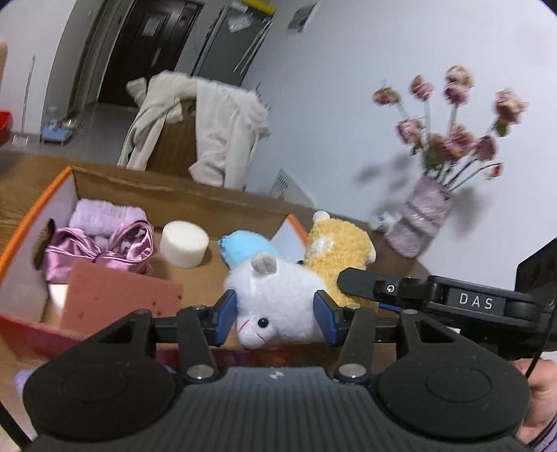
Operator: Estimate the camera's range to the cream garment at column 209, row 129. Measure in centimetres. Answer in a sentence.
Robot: The cream garment at column 209, row 129 is at a depth of 91.8 centimetres.
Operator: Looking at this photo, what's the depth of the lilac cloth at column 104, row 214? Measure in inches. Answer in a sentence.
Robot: The camera sees the lilac cloth at column 104, row 214 at a depth of 10.1 inches.
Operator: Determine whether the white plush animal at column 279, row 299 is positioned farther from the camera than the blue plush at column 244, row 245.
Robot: No
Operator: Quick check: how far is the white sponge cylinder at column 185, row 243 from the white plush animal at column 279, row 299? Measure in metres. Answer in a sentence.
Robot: Between the white sponge cylinder at column 185, row 243 and the white plush animal at column 279, row 299, the distance is 0.188 metres.
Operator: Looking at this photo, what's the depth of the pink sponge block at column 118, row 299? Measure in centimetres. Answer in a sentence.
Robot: Relative to the camera, the pink sponge block at column 118, row 299 sits at a depth of 16.7 centimetres.
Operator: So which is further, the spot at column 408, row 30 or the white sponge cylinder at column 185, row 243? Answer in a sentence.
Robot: Of the spot at column 408, row 30 and the white sponge cylinder at column 185, row 243, the more remote from the camera is the spot at column 408, row 30.
